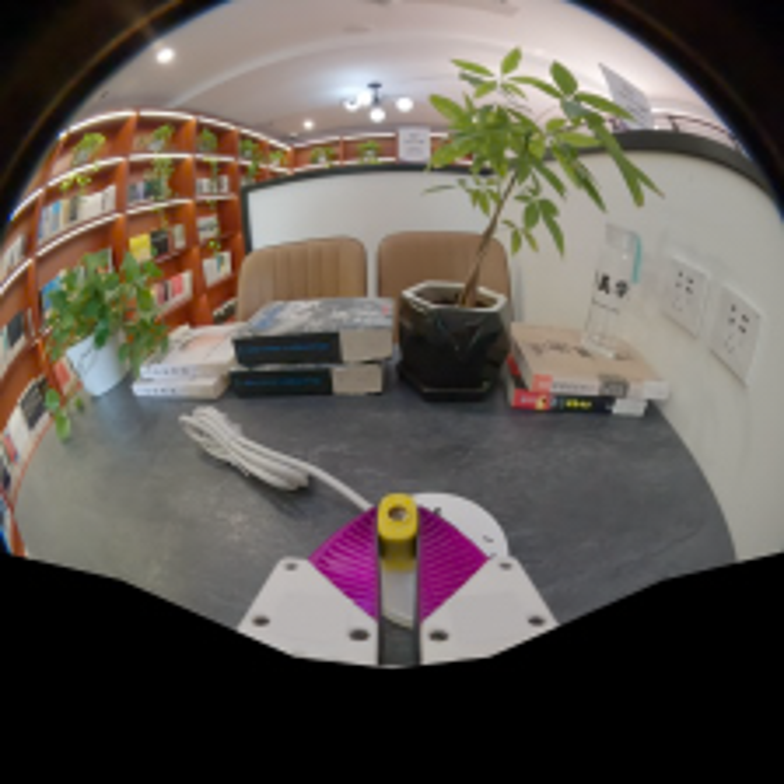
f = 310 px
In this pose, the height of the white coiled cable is 1.7 inches.
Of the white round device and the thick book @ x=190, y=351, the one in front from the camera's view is the white round device.
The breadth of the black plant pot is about 4.9 inches.
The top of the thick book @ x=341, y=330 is 3.5 inches above the work surface.
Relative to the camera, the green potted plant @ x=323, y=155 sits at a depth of 135.9 inches.
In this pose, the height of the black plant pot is 4.6 inches.
